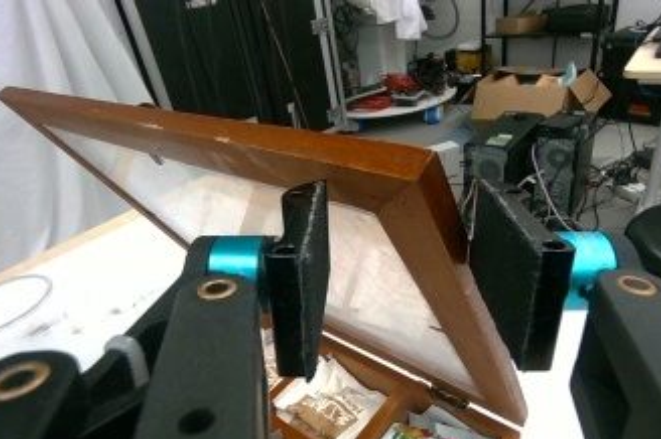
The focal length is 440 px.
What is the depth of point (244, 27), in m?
1.956
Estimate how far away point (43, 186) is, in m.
1.550
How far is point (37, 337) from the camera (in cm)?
30.2
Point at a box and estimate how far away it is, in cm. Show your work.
Position in the image: (518, 89)
Endpoints: (477, 96), (603, 86)
Span in pixels = sqrt((603 - 477)^2 + (96 - 86)^2) = 126 px
Physical span: about 64.8 cm
Distance = focal length * physical span / span in pixels = 440 * 64.8 / 126 = 226.3 cm
